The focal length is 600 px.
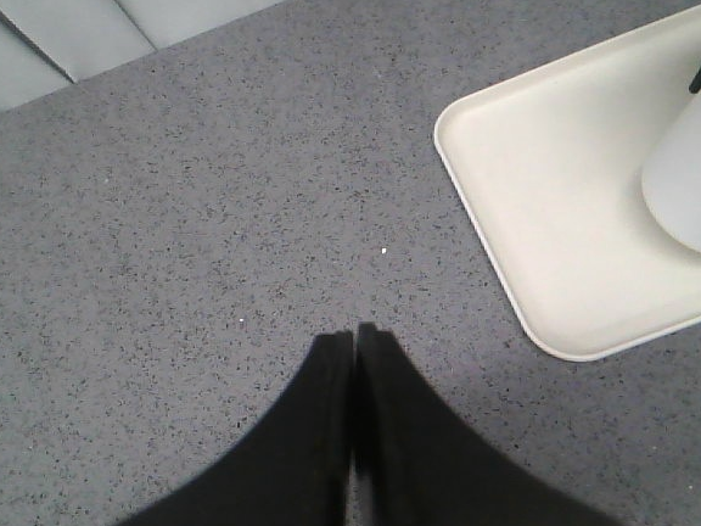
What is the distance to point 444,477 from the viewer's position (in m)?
0.070

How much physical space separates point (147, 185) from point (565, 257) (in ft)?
1.124

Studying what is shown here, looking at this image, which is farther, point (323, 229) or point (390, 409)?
point (323, 229)

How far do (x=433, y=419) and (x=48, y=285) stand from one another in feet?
1.575

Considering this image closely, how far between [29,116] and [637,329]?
568 mm

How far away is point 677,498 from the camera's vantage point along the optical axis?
1.066ft

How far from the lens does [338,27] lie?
0.541m

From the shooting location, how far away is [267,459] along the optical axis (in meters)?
0.074

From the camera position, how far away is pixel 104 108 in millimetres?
566

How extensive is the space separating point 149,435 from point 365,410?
0.352 metres

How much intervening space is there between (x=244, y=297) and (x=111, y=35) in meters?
0.304

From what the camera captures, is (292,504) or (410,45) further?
(410,45)

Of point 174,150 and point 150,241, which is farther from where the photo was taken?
point 174,150

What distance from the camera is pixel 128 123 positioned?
0.551 meters

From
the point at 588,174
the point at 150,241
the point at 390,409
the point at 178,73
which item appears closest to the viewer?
the point at 390,409

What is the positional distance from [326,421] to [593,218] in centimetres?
36.1

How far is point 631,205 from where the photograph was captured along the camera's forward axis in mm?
399

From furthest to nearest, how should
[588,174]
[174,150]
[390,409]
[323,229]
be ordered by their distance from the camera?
[174,150]
[323,229]
[588,174]
[390,409]

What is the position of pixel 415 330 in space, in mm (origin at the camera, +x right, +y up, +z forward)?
(43, -45, 400)

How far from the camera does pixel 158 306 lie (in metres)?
0.456

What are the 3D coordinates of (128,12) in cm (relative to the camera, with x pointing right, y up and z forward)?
(-20.7, 23.4, 55.2)

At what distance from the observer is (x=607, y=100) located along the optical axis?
0.437 meters

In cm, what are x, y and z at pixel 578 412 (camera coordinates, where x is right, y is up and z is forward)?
(13.3, -8.7, 35.5)
